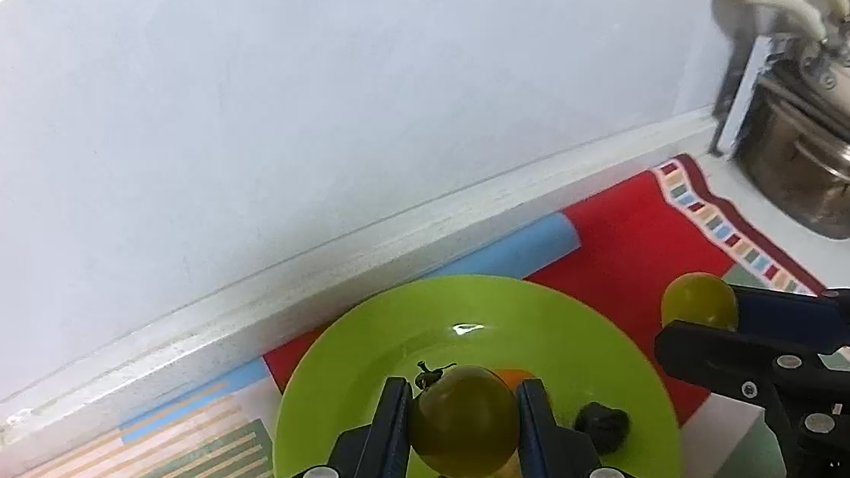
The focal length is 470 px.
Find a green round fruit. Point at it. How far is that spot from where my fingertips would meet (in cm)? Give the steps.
Where the fingertips would meet: at (462, 395), depth: about 13.1 cm
Green round fruit: at (466, 414), depth: about 10.3 cm
Forward = object depth - fingertip depth = 10.3 - 13.1 = -2.8 cm
Right of the fingertips: about 0.1 cm
Down from the fingertips: about -0.3 cm
Total distance = sqrt(forward^2 + right^2 + down^2) = sqrt((-2.8)^2 + 0.1^2 + (-0.3)^2) = 2.8 cm
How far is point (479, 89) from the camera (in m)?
0.257
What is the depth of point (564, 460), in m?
0.087
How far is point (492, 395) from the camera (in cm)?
10.7
